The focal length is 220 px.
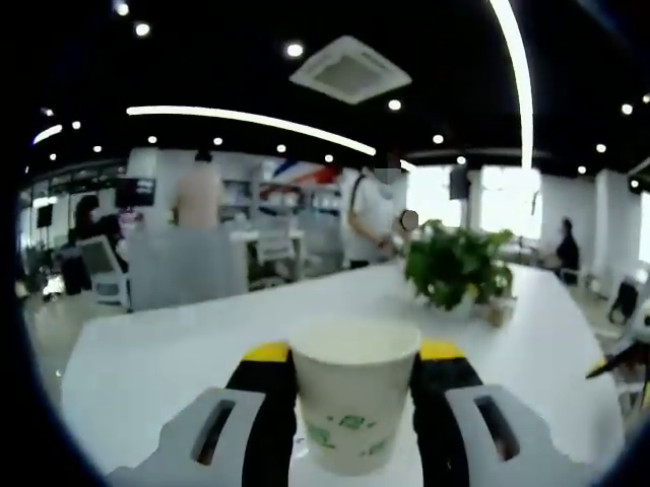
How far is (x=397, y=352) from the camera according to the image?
7.9cm

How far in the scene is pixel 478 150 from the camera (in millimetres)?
3712

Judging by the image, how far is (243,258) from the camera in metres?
2.340

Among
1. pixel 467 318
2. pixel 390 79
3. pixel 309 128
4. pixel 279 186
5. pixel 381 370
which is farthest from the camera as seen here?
pixel 279 186

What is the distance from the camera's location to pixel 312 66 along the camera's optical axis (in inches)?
59.07

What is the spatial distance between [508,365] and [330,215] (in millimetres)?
5490

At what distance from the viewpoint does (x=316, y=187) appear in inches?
221.56

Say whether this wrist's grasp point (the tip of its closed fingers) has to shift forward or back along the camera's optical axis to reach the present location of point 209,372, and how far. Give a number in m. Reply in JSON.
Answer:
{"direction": "forward", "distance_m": 0.188}

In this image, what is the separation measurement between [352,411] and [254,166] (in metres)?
5.370

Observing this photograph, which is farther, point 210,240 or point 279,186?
point 279,186

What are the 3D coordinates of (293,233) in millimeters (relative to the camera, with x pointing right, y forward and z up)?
(-697, 2728, 201)

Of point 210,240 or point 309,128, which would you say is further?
point 309,128

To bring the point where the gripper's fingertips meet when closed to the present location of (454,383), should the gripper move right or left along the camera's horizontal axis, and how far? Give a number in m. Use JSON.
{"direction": "right", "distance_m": 0.041}

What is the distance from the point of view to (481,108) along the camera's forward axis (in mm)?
2331

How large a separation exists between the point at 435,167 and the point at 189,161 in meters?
6.014

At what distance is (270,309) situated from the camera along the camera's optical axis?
63.9cm

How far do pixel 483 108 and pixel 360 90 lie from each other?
206.4 centimetres

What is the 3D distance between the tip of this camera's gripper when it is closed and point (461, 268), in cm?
45.7

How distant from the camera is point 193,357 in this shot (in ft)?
1.119

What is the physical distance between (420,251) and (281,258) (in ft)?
7.433

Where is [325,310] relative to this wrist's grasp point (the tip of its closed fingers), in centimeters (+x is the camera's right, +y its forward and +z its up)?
(-6.6, 54.2, -14.5)

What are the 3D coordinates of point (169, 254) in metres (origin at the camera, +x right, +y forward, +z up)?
(-0.619, 0.563, -0.016)

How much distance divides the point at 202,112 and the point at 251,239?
2.046 m

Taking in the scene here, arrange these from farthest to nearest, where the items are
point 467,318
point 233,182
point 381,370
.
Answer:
point 233,182 > point 467,318 > point 381,370

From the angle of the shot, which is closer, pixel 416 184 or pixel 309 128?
pixel 309 128

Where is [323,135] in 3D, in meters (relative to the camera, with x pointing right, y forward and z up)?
(-0.439, 3.606, 2.114)

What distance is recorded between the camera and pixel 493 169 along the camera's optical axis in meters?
4.176
